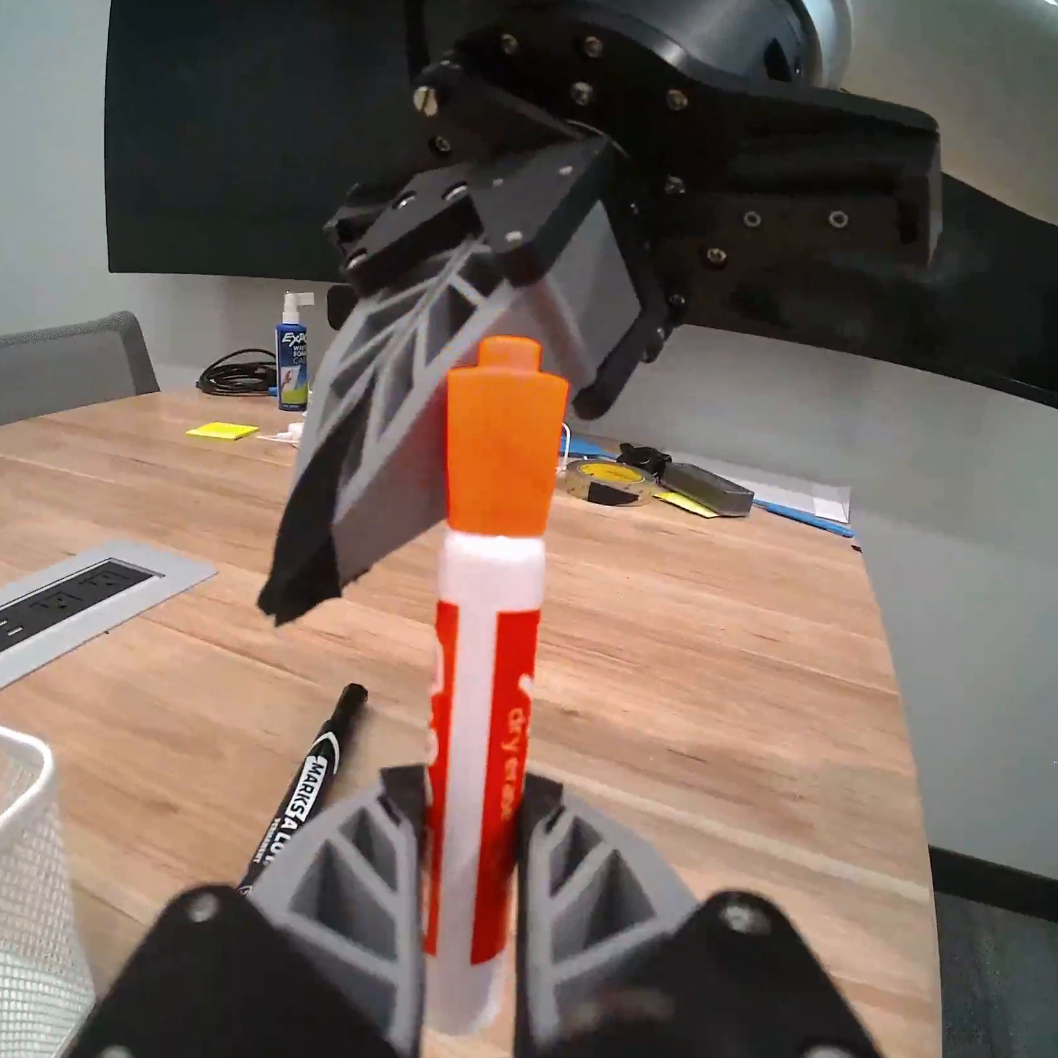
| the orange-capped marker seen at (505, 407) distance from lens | 3.5 inches |
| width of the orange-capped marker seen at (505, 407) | 0.6 inches |
